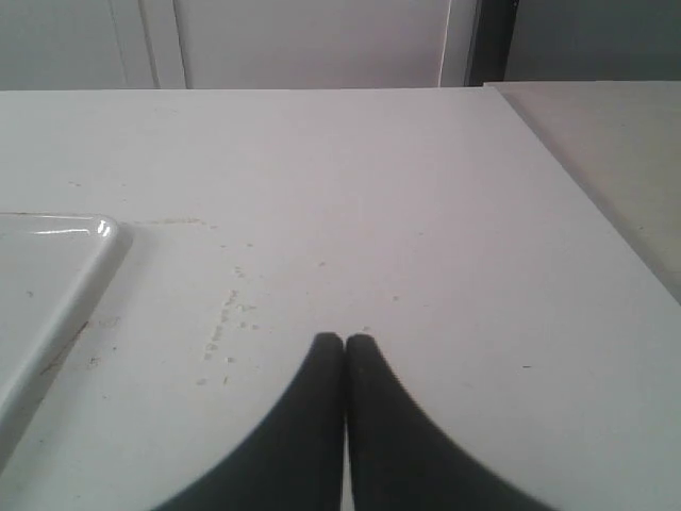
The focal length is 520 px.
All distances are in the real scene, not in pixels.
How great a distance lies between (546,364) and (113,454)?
251mm

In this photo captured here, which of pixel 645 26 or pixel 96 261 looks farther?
pixel 645 26

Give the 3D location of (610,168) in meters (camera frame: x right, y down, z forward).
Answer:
(0.280, -0.063, 0.547)

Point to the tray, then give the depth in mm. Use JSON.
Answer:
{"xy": [43, 289], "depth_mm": 379}

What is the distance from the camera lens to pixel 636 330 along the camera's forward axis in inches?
13.75

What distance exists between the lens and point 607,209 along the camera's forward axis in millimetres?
482

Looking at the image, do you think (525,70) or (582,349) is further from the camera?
(525,70)

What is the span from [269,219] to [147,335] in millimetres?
155

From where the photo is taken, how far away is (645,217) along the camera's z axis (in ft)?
1.548

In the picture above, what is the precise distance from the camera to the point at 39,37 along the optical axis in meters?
0.912

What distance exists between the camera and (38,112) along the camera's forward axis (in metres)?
0.649

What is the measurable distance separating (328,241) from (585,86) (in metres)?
0.518

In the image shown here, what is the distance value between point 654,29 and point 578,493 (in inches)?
32.22

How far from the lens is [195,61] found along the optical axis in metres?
0.930

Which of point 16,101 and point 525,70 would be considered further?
point 525,70

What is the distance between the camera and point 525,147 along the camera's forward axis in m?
0.579

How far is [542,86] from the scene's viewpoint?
0.743 metres

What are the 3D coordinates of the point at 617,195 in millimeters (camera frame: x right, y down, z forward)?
(264, -33, 502)
